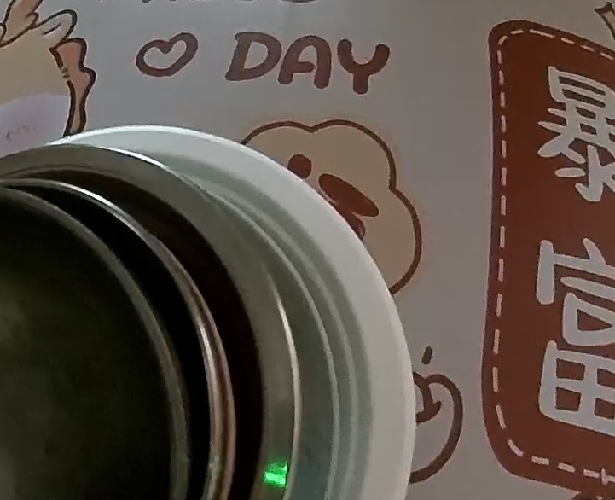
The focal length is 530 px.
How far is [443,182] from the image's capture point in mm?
201

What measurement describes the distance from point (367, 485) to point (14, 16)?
1.046ft

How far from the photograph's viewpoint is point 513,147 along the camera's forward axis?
20.6cm

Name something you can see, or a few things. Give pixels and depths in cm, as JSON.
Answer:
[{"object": "white plate", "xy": [366, 355], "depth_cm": 15.7}]

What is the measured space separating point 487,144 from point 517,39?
0.236ft

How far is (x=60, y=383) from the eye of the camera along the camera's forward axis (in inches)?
4.52

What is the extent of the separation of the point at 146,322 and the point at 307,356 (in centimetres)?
7.4

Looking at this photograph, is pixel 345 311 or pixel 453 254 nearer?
pixel 345 311

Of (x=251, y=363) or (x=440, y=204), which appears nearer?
(x=251, y=363)

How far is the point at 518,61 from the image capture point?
0.224m

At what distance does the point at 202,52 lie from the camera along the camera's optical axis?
235mm

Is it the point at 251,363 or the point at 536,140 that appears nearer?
the point at 251,363

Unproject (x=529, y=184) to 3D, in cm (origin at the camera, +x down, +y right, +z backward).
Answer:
(-3.0, 9.1, -19.9)

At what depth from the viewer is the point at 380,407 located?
15.1cm

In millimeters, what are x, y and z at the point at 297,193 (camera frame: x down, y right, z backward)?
(-20, -3, -180)

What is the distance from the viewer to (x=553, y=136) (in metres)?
0.208

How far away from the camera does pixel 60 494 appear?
10.9cm

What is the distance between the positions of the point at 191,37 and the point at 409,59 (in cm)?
10.2
